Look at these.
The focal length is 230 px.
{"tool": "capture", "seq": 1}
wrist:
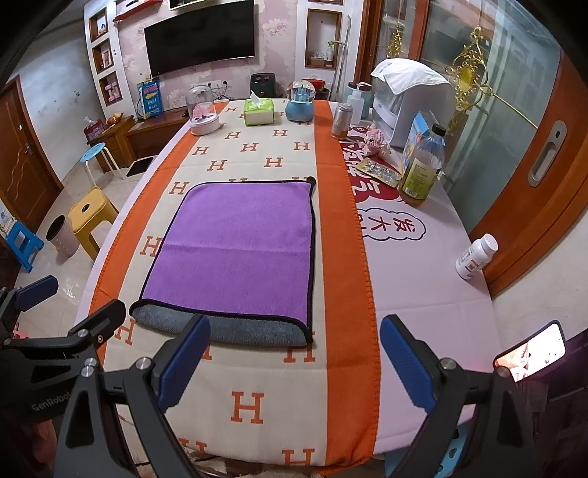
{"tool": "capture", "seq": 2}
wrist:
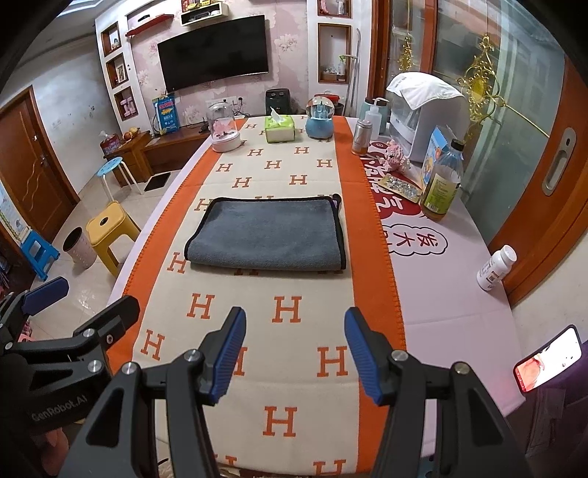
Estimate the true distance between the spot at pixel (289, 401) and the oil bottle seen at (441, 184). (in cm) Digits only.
49.1
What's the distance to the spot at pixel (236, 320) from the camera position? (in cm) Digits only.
10.8
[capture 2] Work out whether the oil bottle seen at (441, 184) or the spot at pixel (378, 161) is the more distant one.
spot at pixel (378, 161)
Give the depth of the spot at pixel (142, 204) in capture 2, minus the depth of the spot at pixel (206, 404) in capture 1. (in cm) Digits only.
151.5
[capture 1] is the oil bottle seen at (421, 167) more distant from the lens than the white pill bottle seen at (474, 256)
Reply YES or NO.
YES
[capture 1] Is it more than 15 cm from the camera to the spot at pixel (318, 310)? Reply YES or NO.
YES
